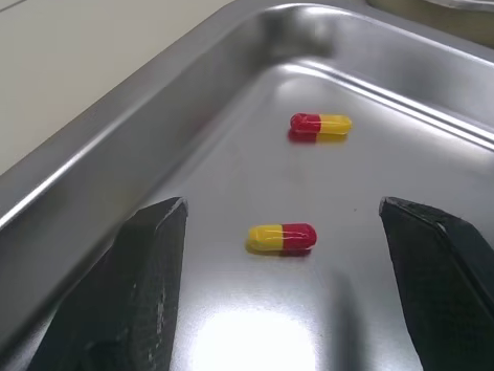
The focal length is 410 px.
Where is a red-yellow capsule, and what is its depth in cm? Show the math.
Position in the image: (288, 236)
Edge pixels: (249, 238), (316, 236)
Size in the image = sqrt((316 - 249)**2 + (238 - 236)**2) = 67 px
True size ~ 1.9 cm
Distance = focal length * true size / size in the image = 410 * 1.9 / 67 = 11.6 cm
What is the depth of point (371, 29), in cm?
16.6
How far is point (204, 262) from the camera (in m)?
0.117
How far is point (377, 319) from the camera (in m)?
0.111
